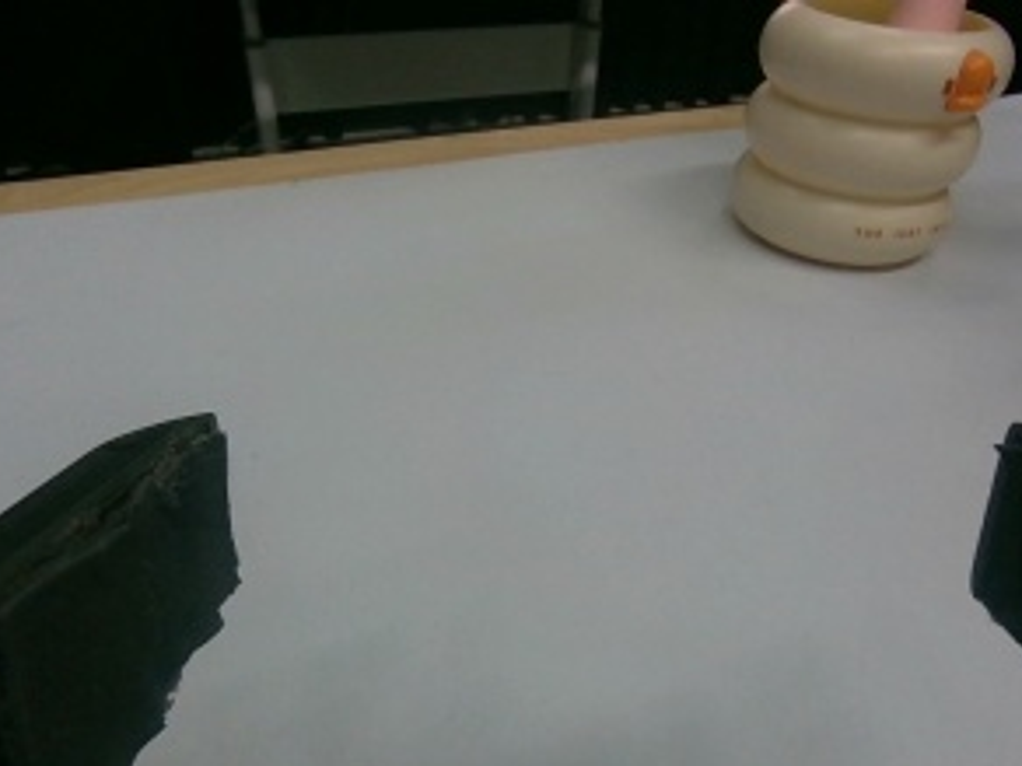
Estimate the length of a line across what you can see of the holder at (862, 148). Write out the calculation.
Real span ≈ 9.7 cm
Opposite edges: (751, 104), (977, 149)
Span in pixels = √((977 - 751)² + (149 - 104)²) = 230 px
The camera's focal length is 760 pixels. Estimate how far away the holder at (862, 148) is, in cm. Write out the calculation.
Distance = focal length · real span / span in pixels = 760 · 9.7 / 230 = 32.1 cm
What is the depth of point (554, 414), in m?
0.254
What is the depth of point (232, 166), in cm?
45.9
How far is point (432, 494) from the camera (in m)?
0.222
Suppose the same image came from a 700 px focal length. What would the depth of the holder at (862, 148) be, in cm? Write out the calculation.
Distance = focal length · real span / span in pixels = 700 · 9.7 / 230 = 29.5 cm
